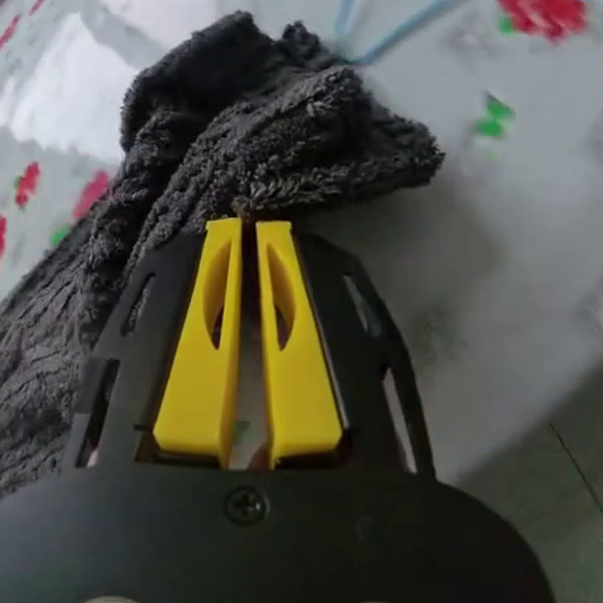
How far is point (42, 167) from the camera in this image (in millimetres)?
471

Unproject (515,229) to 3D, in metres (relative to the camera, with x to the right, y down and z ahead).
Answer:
(0.167, -0.047, 0.251)

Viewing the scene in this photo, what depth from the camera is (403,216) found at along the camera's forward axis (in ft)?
0.921

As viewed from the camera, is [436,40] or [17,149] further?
[17,149]

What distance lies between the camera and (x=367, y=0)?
11.52 inches

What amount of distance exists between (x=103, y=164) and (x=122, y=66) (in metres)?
0.172

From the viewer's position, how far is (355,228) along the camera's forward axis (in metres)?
0.294

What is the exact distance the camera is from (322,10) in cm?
31.0

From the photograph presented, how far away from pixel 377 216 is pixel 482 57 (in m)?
0.181

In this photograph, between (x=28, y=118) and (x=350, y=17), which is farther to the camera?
(x=28, y=118)

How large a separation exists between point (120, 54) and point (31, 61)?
0.407 metres

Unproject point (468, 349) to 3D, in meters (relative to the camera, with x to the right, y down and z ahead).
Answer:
(0.126, 0.039, 0.260)

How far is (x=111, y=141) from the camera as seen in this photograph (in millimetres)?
408

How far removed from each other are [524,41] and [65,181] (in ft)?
2.008

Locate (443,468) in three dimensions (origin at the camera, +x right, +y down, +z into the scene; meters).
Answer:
(0.113, 0.132, 0.262)

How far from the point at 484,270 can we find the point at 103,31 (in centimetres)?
69.4

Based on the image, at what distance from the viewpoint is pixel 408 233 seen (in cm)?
27.9

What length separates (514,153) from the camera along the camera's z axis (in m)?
0.250

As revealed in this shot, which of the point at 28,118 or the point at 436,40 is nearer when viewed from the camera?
the point at 436,40

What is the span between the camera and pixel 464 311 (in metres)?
0.263

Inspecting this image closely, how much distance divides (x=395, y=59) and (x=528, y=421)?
0.328 metres
